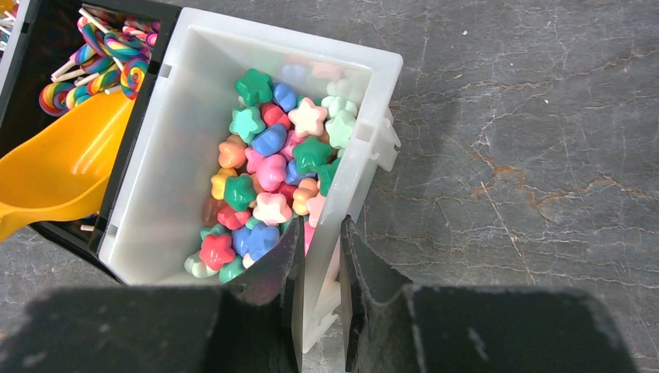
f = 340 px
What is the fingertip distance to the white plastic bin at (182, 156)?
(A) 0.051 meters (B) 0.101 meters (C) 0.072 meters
(B) 0.101 meters
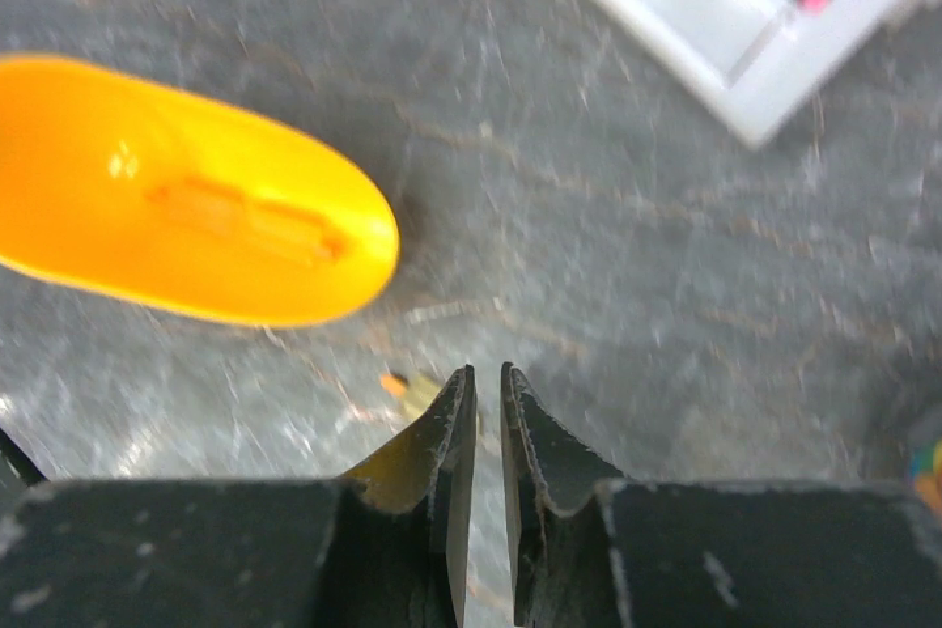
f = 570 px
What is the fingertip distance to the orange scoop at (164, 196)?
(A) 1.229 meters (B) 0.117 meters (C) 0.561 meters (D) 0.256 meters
(B) 0.117 meters
